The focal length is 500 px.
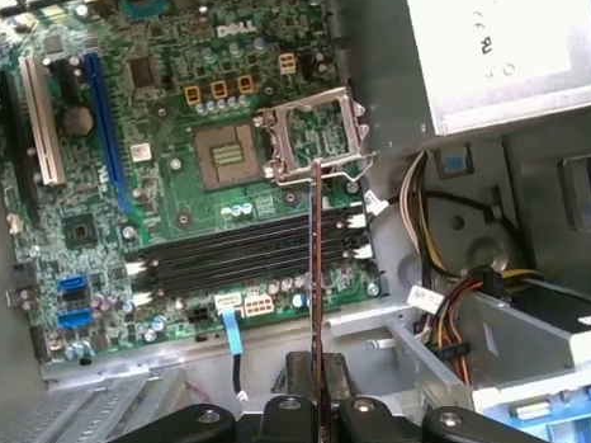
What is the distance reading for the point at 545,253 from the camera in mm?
330

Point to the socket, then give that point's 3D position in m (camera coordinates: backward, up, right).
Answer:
(230,156), at (-0.344, 0.045, -0.045)

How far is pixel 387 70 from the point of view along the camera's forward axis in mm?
257

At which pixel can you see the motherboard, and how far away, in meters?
[165,94], 0.342 meters

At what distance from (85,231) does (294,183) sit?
149 millimetres

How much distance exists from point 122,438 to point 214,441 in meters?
0.019

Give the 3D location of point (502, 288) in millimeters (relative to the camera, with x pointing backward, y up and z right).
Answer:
(-291, -39, 119)

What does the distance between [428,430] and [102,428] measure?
0.212 meters

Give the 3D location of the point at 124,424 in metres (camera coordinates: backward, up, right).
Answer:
(-0.263, -0.107, -0.090)

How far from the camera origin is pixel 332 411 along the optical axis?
0.123 m

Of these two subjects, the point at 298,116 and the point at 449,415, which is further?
the point at 298,116

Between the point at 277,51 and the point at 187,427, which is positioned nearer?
the point at 187,427

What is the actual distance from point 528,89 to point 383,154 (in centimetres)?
10.6

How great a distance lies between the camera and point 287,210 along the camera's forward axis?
34.8cm

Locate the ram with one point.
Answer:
[317, 272]

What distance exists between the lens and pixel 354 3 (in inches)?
11.66

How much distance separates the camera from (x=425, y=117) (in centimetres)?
21.4

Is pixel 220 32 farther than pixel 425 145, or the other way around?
pixel 220 32

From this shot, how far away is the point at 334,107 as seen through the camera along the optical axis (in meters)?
0.346

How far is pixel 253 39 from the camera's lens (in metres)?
0.344
